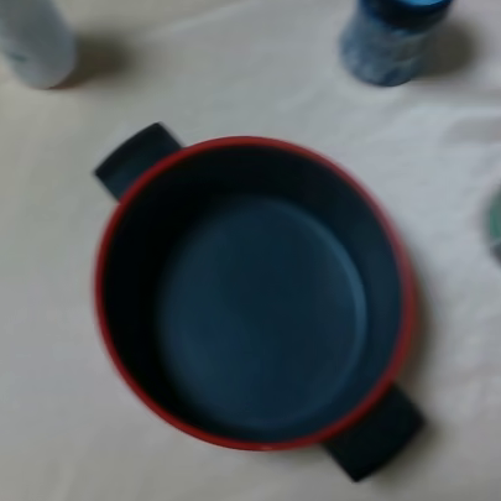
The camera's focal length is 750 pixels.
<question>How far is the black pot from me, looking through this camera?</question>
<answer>40.5 cm.</answer>
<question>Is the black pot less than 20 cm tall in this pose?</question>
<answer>Yep.</answer>
